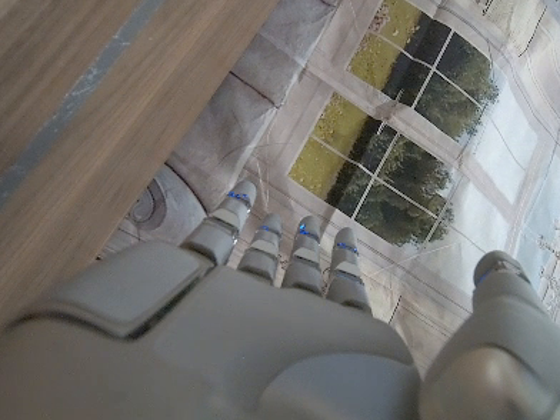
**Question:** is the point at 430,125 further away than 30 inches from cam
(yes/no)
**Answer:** no

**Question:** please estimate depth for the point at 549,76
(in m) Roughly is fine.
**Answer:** 0.58 meters

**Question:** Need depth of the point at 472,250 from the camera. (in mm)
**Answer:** 505 millimeters

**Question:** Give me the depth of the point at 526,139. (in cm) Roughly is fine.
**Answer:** 57 centimeters

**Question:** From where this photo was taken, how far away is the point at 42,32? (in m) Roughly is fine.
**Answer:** 0.16 meters

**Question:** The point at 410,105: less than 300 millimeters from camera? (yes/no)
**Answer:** no

